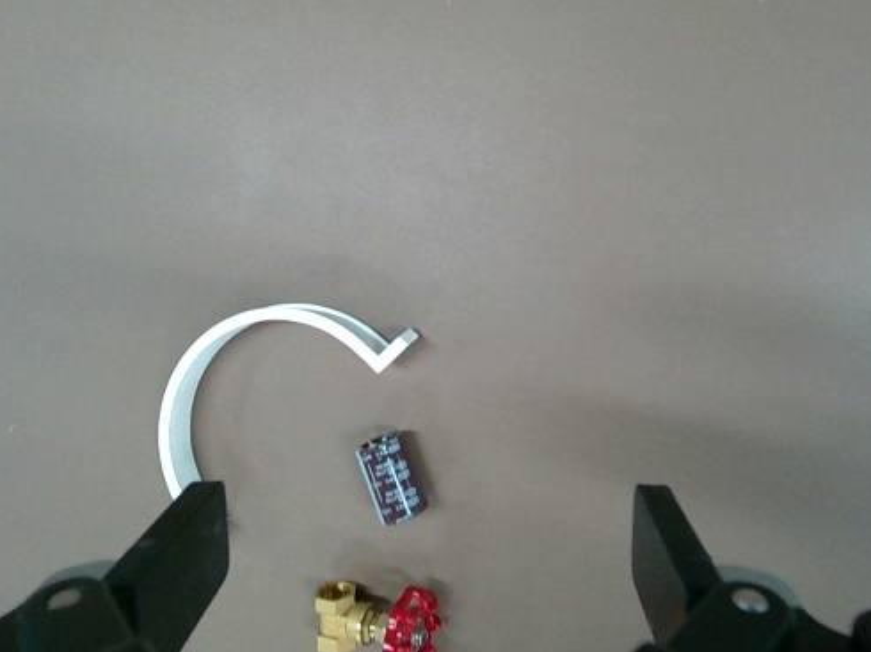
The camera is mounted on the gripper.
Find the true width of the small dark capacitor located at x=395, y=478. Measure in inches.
Somewhere near 1.0 in.
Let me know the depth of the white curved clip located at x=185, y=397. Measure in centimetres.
About 42.9 cm from the camera.
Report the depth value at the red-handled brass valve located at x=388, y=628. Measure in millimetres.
It's about 380 mm away.
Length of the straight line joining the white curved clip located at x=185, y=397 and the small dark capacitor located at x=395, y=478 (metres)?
They're about 0.145 m apart.
